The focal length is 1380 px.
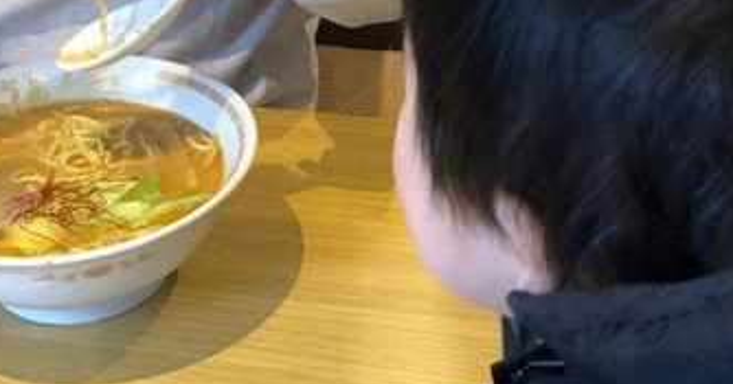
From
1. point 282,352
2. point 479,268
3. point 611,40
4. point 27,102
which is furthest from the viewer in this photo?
point 27,102

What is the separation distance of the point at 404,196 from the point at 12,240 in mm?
382

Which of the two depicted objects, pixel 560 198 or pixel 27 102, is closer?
pixel 560 198

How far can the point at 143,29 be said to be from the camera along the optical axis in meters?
1.11

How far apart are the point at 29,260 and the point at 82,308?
0.09 meters

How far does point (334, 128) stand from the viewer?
1.23m

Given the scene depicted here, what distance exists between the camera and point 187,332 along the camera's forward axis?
3.26ft

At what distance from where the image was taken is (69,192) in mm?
1055

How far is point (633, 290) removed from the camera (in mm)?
568

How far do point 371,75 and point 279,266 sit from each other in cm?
100

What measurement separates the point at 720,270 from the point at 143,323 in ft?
1.76

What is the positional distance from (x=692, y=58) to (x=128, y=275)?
52cm

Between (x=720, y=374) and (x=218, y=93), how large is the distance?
0.66 m

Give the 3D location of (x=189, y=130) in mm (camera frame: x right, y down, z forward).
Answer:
(-145, -50, 1132)

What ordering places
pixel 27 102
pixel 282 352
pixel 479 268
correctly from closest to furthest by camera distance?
1. pixel 479 268
2. pixel 282 352
3. pixel 27 102

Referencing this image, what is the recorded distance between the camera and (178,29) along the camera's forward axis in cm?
140

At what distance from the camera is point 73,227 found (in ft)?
3.32

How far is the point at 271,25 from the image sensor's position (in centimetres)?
145

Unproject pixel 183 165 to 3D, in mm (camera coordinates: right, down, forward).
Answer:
(-145, -21, 1092)

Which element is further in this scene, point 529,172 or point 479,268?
point 479,268

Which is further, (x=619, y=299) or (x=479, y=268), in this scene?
(x=479, y=268)

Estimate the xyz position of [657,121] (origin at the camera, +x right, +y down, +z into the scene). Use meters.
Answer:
(0.11, -0.03, 0.53)

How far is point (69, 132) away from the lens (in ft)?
3.72
